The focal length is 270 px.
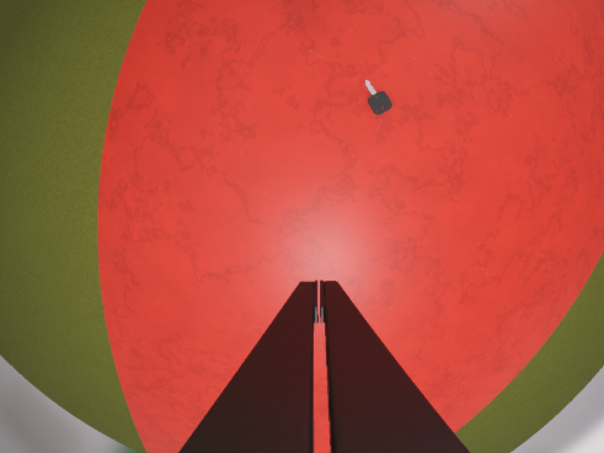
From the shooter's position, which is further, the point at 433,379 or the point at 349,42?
the point at 433,379

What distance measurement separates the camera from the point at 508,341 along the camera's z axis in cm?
40.6

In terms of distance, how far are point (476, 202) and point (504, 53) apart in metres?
0.212

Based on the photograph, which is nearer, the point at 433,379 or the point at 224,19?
the point at 224,19

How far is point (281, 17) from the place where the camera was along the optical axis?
24.4 centimetres

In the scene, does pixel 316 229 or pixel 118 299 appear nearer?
pixel 316 229

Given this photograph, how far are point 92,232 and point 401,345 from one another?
4.927ft

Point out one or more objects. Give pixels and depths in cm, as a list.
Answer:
- key [378,100]: 27.1 cm

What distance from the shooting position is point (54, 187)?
108.7 cm

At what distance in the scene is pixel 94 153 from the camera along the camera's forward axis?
1.014 meters

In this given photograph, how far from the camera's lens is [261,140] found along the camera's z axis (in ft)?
0.980

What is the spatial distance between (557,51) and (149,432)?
1.356m

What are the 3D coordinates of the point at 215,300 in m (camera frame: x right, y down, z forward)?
(-0.130, 0.110, 0.383)

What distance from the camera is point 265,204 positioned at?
32.6cm

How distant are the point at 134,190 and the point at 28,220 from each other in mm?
1821

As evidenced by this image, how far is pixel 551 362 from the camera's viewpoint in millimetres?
1465

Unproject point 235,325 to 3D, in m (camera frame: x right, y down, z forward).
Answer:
(-0.106, 0.153, 0.399)

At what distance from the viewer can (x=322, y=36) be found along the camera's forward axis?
0.823 ft
